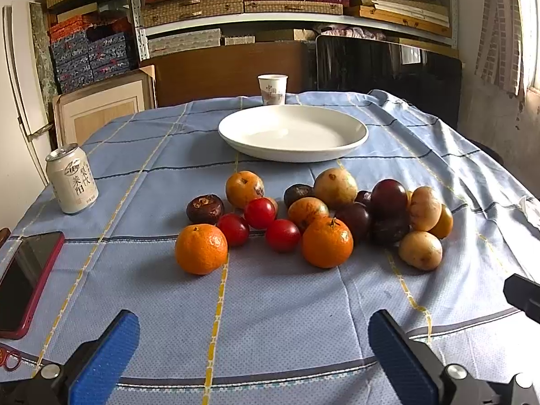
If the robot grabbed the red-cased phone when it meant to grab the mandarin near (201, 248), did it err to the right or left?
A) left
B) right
A
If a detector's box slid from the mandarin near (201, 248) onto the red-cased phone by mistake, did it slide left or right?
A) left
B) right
A
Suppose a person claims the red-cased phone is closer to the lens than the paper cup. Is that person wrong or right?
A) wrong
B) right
B
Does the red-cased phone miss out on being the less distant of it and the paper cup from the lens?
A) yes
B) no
B
